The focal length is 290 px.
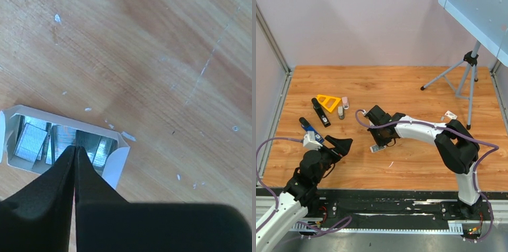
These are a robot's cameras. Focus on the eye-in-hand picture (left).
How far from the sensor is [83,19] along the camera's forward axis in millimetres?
130

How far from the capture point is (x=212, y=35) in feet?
0.440

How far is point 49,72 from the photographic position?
14.1cm

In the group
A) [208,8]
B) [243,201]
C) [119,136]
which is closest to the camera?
[208,8]

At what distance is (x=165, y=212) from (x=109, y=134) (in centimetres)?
11.7

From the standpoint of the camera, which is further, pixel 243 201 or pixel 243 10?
pixel 243 201

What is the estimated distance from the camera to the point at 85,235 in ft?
0.103

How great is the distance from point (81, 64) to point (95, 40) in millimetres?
14

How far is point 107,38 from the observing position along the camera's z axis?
13.4 centimetres

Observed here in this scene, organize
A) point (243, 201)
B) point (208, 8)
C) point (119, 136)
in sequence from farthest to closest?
point (243, 201)
point (119, 136)
point (208, 8)

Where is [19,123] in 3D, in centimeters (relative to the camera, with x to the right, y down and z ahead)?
(-5.6, -0.1, 14.8)

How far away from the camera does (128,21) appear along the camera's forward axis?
131 mm

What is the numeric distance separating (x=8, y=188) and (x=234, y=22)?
0.154 metres

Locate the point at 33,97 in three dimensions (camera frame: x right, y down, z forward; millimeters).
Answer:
(-49, -15, 147)

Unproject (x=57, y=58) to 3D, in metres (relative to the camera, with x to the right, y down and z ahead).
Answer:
(-0.034, -0.033, 0.138)

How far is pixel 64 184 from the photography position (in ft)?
0.298

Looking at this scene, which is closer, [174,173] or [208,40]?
[208,40]

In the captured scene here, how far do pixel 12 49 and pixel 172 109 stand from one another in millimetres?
86

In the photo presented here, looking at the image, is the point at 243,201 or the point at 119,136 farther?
the point at 243,201

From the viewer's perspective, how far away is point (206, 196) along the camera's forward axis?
176 millimetres

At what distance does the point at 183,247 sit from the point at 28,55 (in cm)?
12.8

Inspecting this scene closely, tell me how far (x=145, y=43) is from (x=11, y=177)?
0.111 m

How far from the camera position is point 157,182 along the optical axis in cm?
17.2
